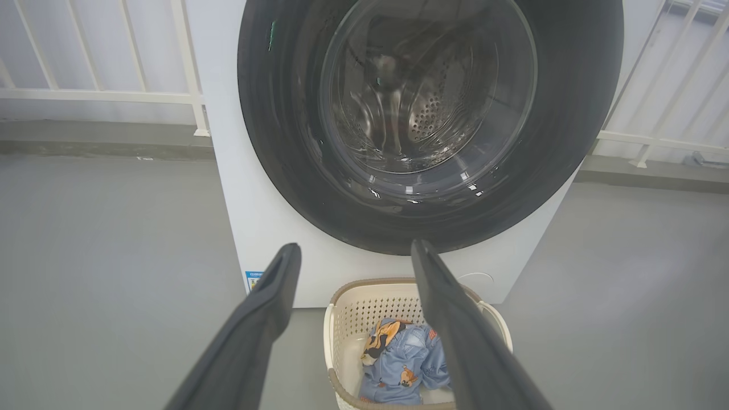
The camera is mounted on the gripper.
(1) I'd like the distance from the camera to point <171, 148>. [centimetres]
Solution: Roughly 112.1 cm
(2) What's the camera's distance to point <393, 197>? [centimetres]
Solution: Roughly 46.4 cm
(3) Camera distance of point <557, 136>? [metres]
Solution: Roughly 0.400 m
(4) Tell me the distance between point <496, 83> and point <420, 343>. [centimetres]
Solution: Roughly 41.7 cm
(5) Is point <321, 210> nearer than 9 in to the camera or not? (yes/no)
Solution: No
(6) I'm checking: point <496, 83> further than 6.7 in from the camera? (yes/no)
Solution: Yes
